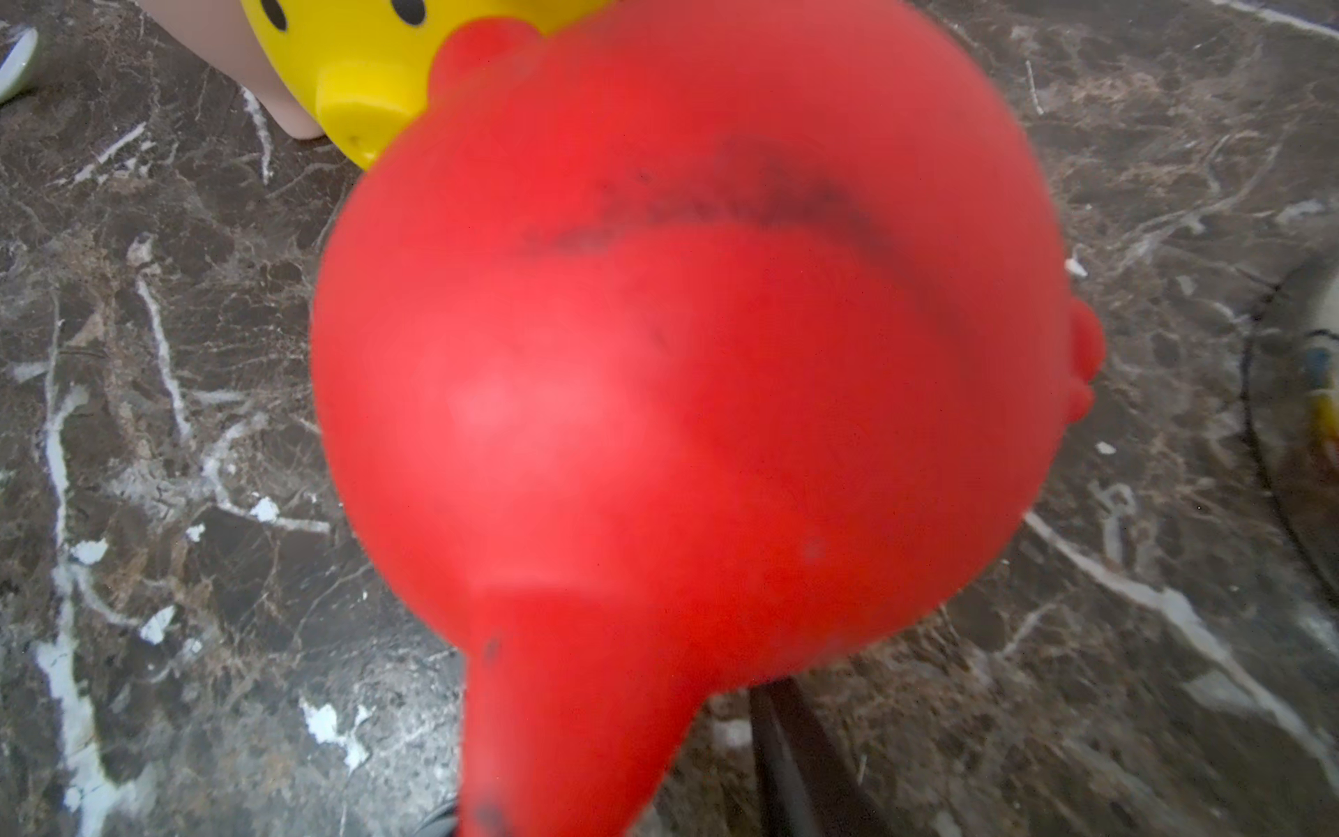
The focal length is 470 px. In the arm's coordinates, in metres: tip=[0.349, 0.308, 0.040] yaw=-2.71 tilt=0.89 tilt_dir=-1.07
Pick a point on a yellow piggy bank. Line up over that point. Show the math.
Yellow piggy bank: at (351, 54)
Where the gripper would land: (679, 675)
Gap right in the image ≈ -0.077 m
Gap up in the image ≈ 0.132 m
Image right, in the arm's axes = (cos(yaw), sin(yaw)) = (cos(-2.71), sin(-2.71)) = (-0.908, -0.418)
Image up, in the arm's axes = (-sin(yaw), cos(yaw)) = (0.418, -0.908)
Move = gap right × image right + gap up × image up = -0.077 × (-0.908, -0.418) + 0.132 × (0.418, -0.908) = (0.125, -0.088) m
Goal = tip + move = (0.349, 0.308) + (0.125, -0.088) = (0.474, 0.220) m
Length of the move = √(0.125² + (-0.088)²) = 0.153 m
Already lined up (within 0.02 m)? 0.153 ≥ 0.02, so no
